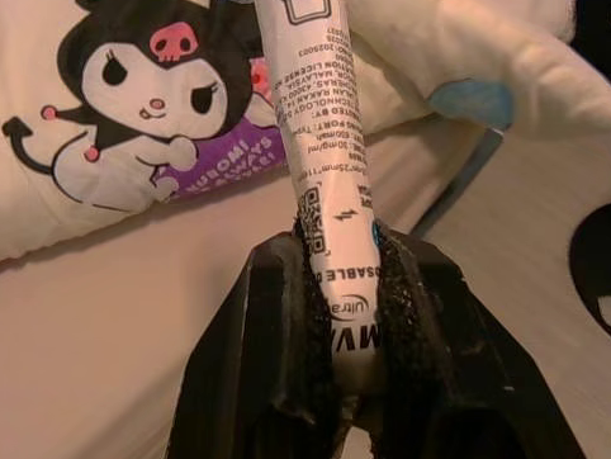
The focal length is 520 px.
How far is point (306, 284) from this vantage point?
0.255 ft

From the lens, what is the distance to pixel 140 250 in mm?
397

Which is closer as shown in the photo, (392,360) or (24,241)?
(392,360)

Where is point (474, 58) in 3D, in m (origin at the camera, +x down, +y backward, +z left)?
(-0.129, -0.385, -0.128)

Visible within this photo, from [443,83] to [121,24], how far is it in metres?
0.253

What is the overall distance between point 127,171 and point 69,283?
101 millimetres

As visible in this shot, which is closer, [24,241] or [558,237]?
[24,241]

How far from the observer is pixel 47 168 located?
0.336 metres

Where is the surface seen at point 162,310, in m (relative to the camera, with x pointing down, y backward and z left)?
(0.060, -0.383, 0.108)

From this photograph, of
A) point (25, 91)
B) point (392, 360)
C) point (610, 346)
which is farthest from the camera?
point (610, 346)

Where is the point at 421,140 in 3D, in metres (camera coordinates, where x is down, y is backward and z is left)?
(-0.086, -0.491, -0.111)

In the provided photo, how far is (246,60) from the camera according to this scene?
37.4cm

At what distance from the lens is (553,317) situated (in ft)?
2.892

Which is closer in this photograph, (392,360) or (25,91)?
(392,360)

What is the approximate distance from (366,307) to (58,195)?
0.322 m

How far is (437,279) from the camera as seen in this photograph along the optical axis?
0.073 metres

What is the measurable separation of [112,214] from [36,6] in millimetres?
169

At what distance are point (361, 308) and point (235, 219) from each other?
0.344 meters

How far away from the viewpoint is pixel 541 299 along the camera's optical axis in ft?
2.921

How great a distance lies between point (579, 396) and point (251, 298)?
36.73 inches

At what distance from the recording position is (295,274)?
0.074 m

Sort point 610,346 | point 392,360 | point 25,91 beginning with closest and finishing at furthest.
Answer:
point 392,360
point 25,91
point 610,346

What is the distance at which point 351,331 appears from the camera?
0.080 meters
